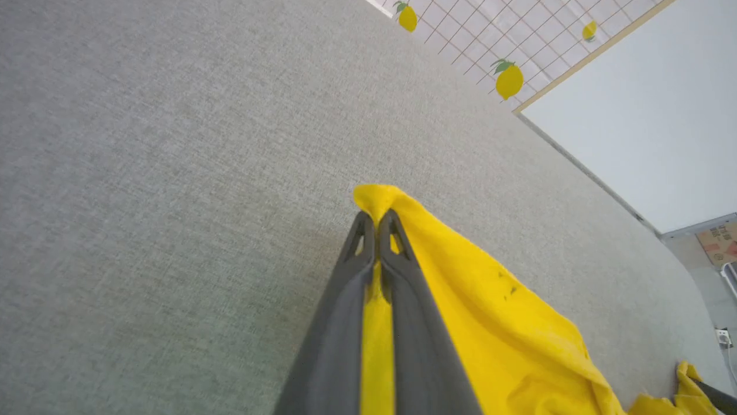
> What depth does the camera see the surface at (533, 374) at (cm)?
~18.9 centimetres
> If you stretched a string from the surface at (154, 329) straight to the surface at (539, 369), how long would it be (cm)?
~21.7 centimetres
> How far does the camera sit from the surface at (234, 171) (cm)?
~15.1 centimetres
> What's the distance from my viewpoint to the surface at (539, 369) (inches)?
~7.2 inches
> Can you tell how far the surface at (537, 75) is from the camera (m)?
~0.770 metres
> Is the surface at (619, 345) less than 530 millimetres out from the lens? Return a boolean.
true
